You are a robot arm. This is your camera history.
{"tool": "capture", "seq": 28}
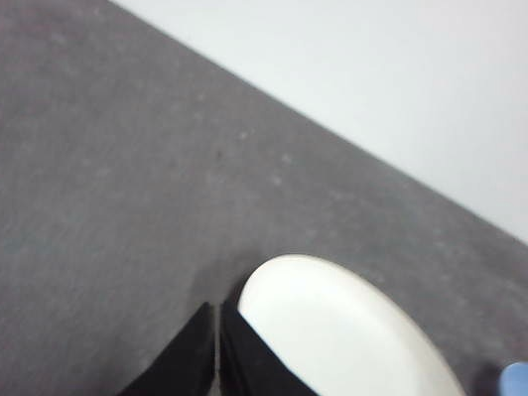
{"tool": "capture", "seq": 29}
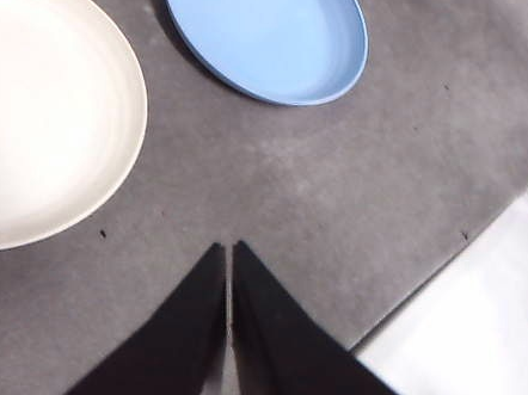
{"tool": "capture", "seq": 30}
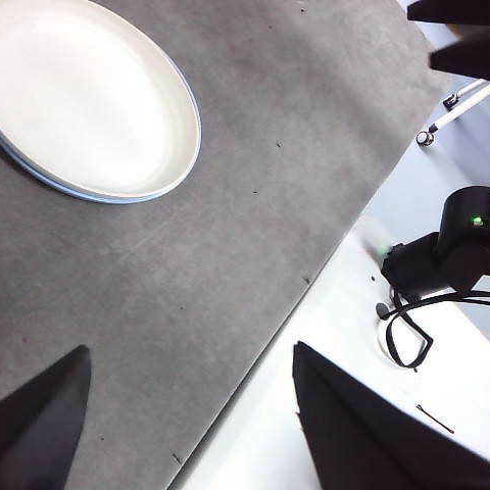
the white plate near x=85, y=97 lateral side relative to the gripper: Left
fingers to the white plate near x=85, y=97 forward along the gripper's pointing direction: 33.4 cm
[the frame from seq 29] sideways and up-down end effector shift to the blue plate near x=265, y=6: Right: 3.2 cm, then up: 0.2 cm
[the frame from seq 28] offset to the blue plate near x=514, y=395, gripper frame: Right: 27.1 cm, then down: 23.6 cm, then forward: 22.2 cm
